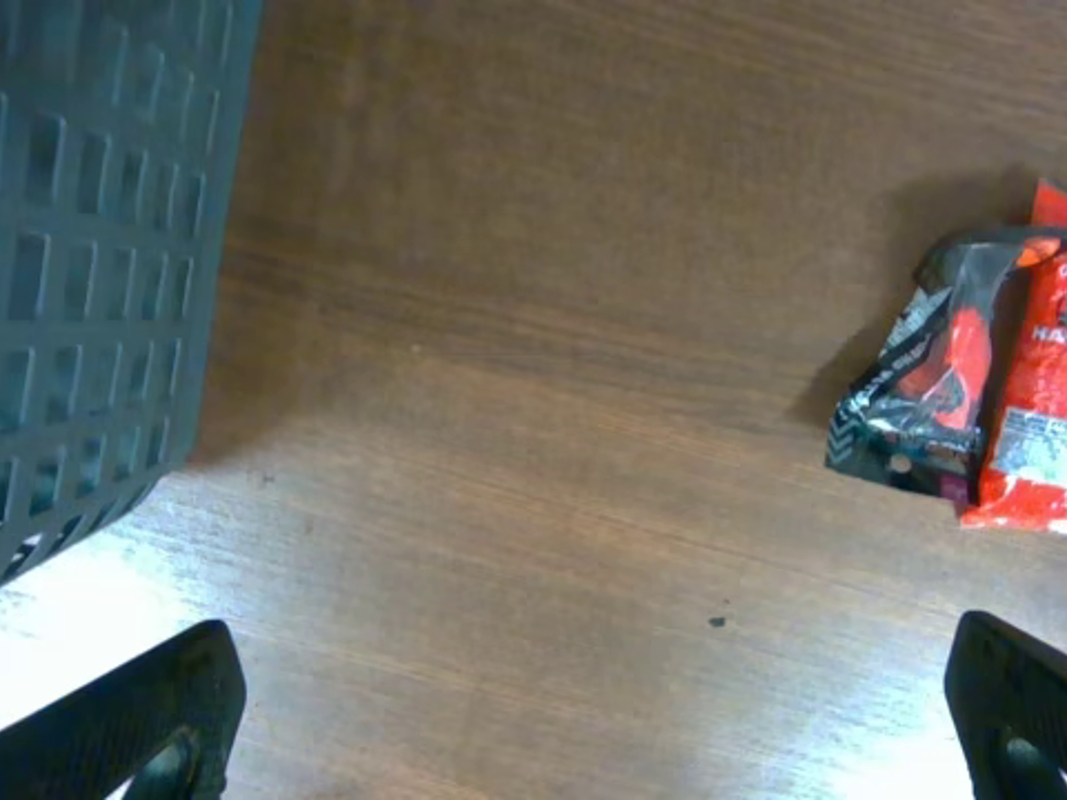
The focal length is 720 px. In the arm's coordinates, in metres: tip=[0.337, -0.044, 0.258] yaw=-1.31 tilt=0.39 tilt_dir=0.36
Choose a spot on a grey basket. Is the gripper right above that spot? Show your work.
Grey basket: pixel (67, 101)
Spot straight below the gripper: (620, 435)
Error right in the image ≈ -0.174 m
Error up in the image ≈ 0.118 m
Image right, in the arm's axes = (cos(yaw), sin(yaw)) = (cos(-1.31), sin(-1.31)) = (0.258, -0.966)
Image up, in the arm's axes = (-sin(yaw), cos(yaw)) = (0.966, 0.258)
Move = error right · image right + error up · image up = -0.174 · (0.258, -0.966) + 0.118 · (0.966, 0.258) = (0.069, 0.199) m
Target = tip + move = (0.337, -0.044) + (0.069, 0.199) = (0.406, 0.155) m
Distance to move = √(0.069² + 0.199²) = 0.211 m
Lined up (within 0.02 m)? 0.211 ≥ 0.02, so no
